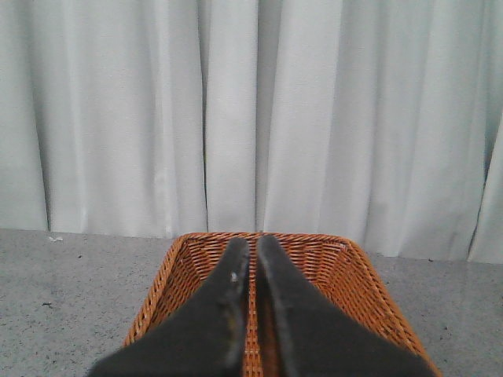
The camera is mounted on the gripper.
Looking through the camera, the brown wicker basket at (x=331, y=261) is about 521 mm away.
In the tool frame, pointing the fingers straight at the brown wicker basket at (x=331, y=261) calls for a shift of 112 mm right and 222 mm down.
